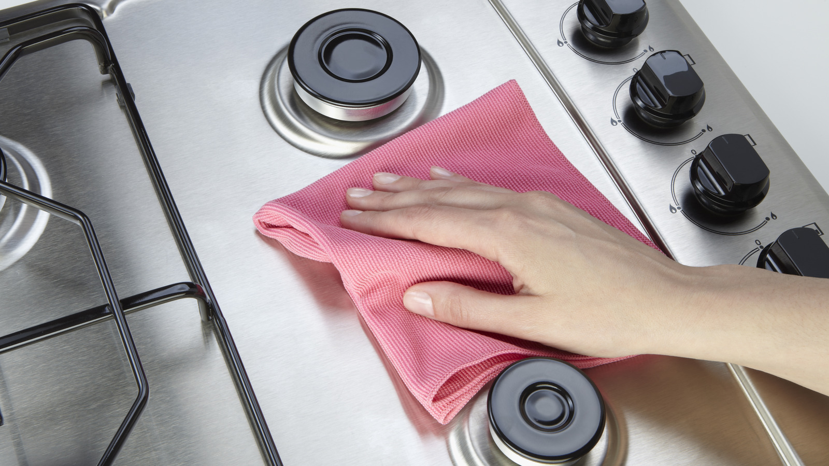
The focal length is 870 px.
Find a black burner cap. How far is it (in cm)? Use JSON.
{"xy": [354, 58], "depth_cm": 46.8}
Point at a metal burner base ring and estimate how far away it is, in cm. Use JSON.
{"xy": [341, 131], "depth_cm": 46.8}
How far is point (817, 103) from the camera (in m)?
0.52
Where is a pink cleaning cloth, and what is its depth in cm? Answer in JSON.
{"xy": [410, 263], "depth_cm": 40.3}
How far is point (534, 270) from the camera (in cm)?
40.3
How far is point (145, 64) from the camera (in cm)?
47.5
